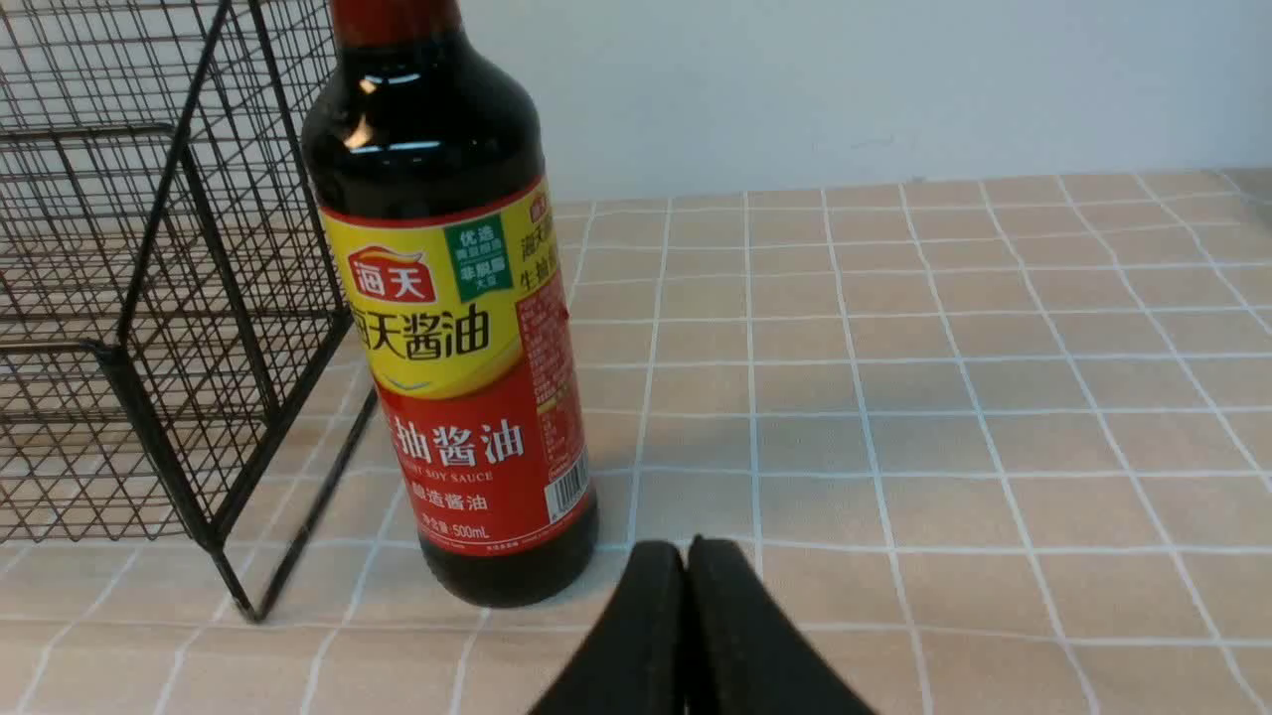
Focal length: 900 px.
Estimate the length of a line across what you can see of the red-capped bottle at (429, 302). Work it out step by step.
Actual size ≈ 6.0 cm
Edges: (354, 314), (562, 282)
Size in the image = √((562 - 354)² + (314 - 282)²) = 210 px
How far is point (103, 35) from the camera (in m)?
0.52
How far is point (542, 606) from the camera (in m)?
0.33
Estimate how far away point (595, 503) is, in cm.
34.1
